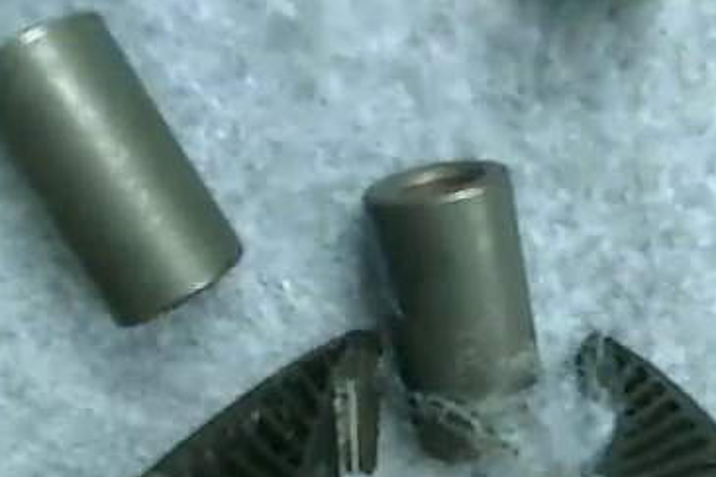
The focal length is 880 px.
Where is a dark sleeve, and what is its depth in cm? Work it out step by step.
Position in the image: (456, 279)
Opposite edges: (431, 163), (477, 456)
Apparent span = √((477 - 431)² + (456 - 163)²) = 297 px
Actual span ≈ 3.6 cm
Depth = focal length × actual span / apparent span = 880 × 3.6 / 297 = 10.7 cm
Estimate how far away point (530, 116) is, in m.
0.11
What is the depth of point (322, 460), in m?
0.10
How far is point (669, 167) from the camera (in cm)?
11.3
